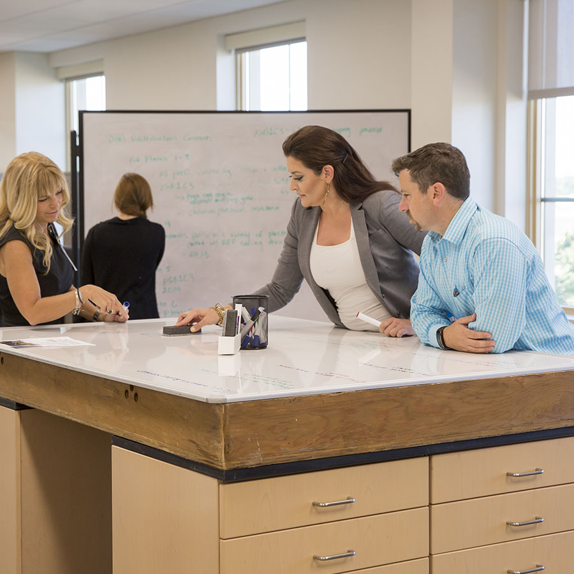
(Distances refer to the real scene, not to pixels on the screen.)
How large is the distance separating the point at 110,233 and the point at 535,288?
255 cm

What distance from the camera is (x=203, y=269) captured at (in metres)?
4.89

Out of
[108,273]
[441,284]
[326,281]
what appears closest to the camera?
[441,284]

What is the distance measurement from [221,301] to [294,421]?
3.33 metres

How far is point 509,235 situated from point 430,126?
111 inches

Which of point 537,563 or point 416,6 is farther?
point 416,6

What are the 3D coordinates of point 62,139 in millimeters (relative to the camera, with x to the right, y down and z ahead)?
(-2184, -1432, 8655)

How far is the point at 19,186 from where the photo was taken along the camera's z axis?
113 inches

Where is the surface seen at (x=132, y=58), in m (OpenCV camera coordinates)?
(-1.28, -1.89, 7.34)

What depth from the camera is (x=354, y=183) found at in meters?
2.75

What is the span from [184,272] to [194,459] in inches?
128

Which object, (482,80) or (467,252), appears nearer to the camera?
(467,252)

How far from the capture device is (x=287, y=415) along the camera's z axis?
1.65 m

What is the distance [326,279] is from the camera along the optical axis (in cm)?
276

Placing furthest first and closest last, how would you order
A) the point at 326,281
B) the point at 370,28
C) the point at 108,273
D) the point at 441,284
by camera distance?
the point at 370,28 → the point at 108,273 → the point at 326,281 → the point at 441,284

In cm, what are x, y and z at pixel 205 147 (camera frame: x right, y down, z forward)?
(-45, -77, 486)

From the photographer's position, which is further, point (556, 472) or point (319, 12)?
point (319, 12)

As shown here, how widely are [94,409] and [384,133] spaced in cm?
323

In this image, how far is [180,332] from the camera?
2621mm

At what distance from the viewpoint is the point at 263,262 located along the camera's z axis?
4.94 m

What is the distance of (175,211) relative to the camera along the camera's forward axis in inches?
191

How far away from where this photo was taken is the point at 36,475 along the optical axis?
7.95 feet

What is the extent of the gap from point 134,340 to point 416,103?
292 cm
